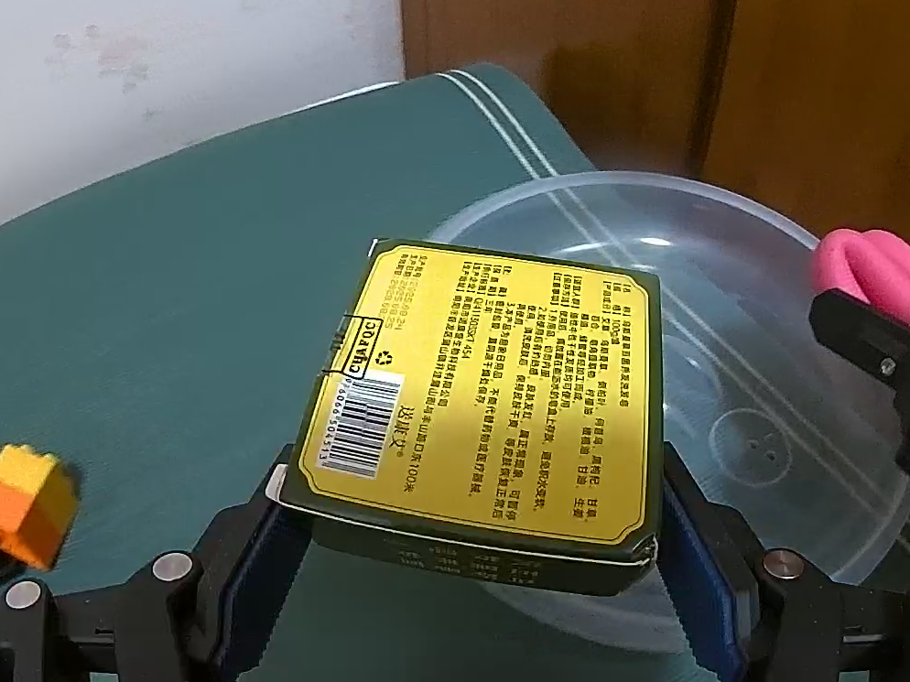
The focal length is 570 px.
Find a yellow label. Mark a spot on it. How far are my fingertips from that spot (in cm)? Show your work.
Where the fingertips would meet: at (481, 447), depth ≈ 13.1 cm
Yellow label: at (486, 388), depth ≈ 9.2 cm
Forward = object depth - fingertip depth = 9.2 - 13.1 = -3.9 cm
Right of the fingertips ≈ 0.1 cm
Down from the fingertips ≈ -2.0 cm
Straight-line distance = sqrt(forward^2 + right^2 + down^2) = sqrt((-3.9)^2 + 0.1^2 + (-2.0)^2) = 4.4 cm
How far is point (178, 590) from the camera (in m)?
0.065
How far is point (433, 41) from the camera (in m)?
0.530
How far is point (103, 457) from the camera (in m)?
0.203
